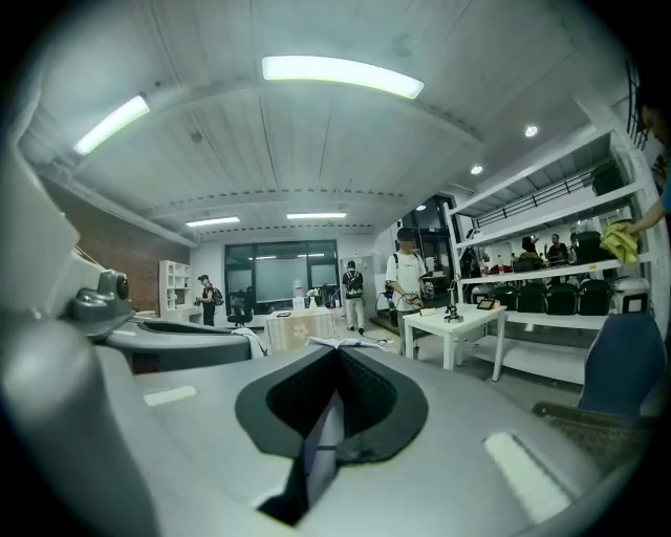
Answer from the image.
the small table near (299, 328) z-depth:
1.71 m
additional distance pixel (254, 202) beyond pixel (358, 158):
0.58 m
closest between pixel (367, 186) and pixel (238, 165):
pixel (238, 165)
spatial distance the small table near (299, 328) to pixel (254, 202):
2.32 m
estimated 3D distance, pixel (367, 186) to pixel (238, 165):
2.16 m
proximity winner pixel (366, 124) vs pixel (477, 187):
pixel (366, 124)
